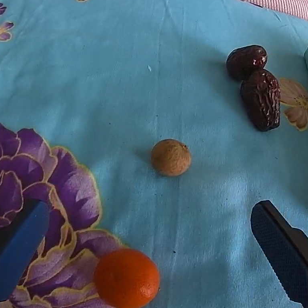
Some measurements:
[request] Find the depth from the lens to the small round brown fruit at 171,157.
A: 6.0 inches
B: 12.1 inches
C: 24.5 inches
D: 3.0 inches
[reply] A
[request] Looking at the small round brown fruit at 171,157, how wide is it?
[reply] 1.1 inches
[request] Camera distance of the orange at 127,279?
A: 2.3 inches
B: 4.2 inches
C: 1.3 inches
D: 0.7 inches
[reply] B
